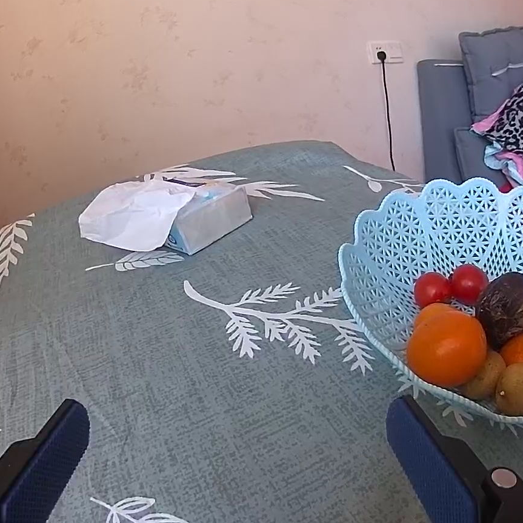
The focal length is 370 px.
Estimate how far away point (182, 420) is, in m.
0.204
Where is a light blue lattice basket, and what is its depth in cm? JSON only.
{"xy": [484, 233], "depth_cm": 24.6}
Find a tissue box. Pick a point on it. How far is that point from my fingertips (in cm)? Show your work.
Where the fingertips would meet: at (236, 392), depth ~ 13.1 cm
Tissue box: at (208, 215), depth ~ 35.4 cm
Ahead = object depth - fingertip depth = 35.4 - 13.1 = 22.3 cm
Right of the fingertips ~ -2.7 cm
Down from the fingertips ~ -11.1 cm
Straight-line distance = sqrt(ahead**2 + right**2 + down**2) = sqrt(22.3**2 + (-2.7)**2 + (-11.1)**2) = 25.1 cm
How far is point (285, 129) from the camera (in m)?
1.144
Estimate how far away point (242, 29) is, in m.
0.940
